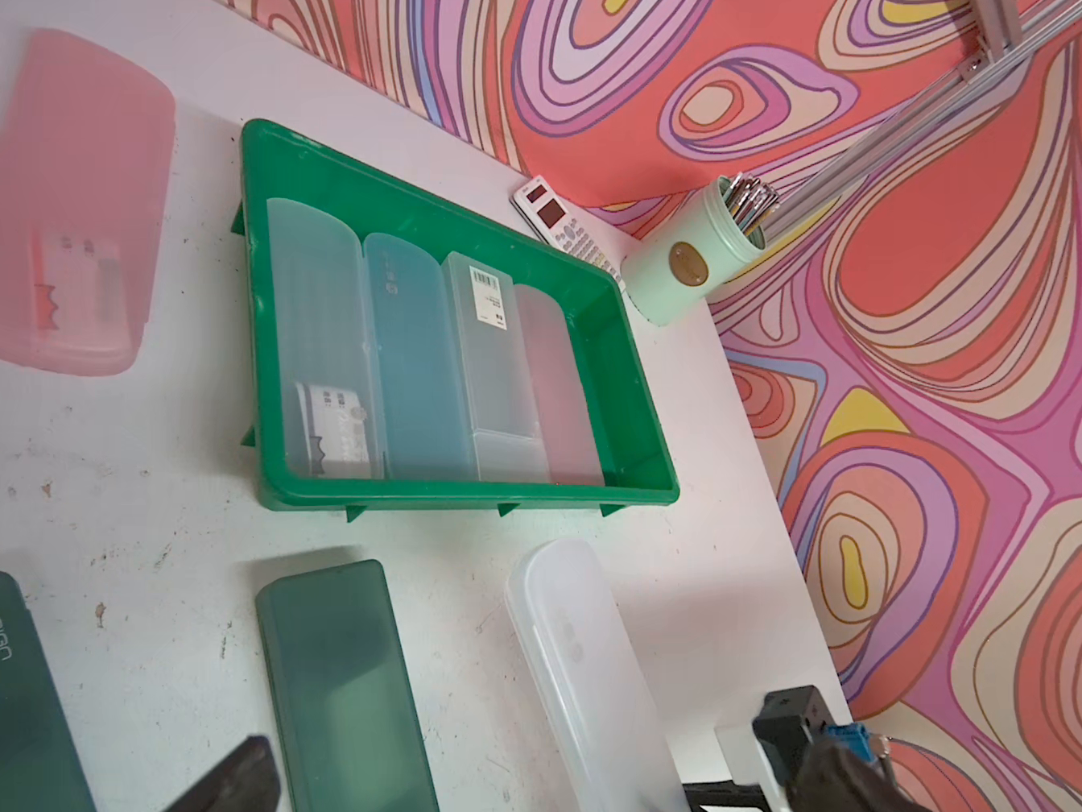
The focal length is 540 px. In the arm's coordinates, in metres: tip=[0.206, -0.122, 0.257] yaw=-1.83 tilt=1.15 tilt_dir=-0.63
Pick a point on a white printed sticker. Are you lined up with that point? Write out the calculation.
White printed sticker: at (332, 408)
Where the gripper would land if it went straight down: (207, 799)
Offset right in the image ≈ 0.005 m
Offset up in the image ≈ 0.194 m
Image right, in the arm's axes = (cos(yaw), sin(yaw)) = (cos(-1.83), sin(-1.83)) = (-0.256, -0.967)
Image up, in the arm's axes = (-sin(yaw), cos(yaw)) = (0.967, -0.256)
Move = offset right × image right + offset up × image up = 0.005 × (-0.256, -0.967) + 0.194 × (0.967, -0.256) = (0.186, -0.054) m
Target = tip + move = (0.206, -0.122) + (0.186, -0.054) = (0.392, -0.176) m
Distance to move = √(0.186² + (-0.054)²) = 0.194 m
Lined up (within 0.02 m)? 0.194 ≥ 0.02, so no
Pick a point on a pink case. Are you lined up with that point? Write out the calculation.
Pink case: at (52, 283)
Where the gripper would land if it went straight down: (207, 799)
Offset right in the image ≈ -0.138 m
Offset up in the image ≈ 0.213 m
Image right, in the arm's axes = (cos(yaw), sin(yaw)) = (cos(-1.83), sin(-1.83)) = (-0.256, -0.967)
Image up, in the arm's axes = (-sin(yaw), cos(yaw)) = (0.967, -0.256)
Move = offset right × image right + offset up × image up = -0.138 × (-0.256, -0.967) + 0.213 × (0.967, -0.256) = (0.241, 0.079) m
Target = tip + move = (0.206, -0.122) + (0.241, 0.079) = (0.447, -0.043) m
Distance to move = √(0.241² + 0.079²) = 0.254 m
Lined up (within 0.02 m)? 0.254 ≥ 0.02, so no
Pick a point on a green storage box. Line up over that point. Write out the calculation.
Green storage box: at (294, 170)
Where the gripper would land if it went straight down: (207, 799)
Offset right in the image ≈ -0.056 m, after correcting for the viewing angle (in raw pixels, the point is right of the landing spot)
Offset up in the image ≈ 0.349 m
Image right, in the arm's axes = (cos(yaw), sin(yaw)) = (cos(-1.83), sin(-1.83)) = (-0.256, -0.967)
Image up, in the arm's axes = (-sin(yaw), cos(yaw)) = (0.967, -0.256)
Move = offset right × image right + offset up × image up = -0.056 × (-0.256, -0.967) + 0.349 × (0.967, -0.256) = (0.352, -0.035) m
Target = tip + move = (0.206, -0.122) + (0.352, -0.035) = (0.558, -0.157) m
Distance to move = √(0.352² + (-0.035)²) = 0.354 m
Already lined up (within 0.02 m)? 0.354 ≥ 0.02, so no
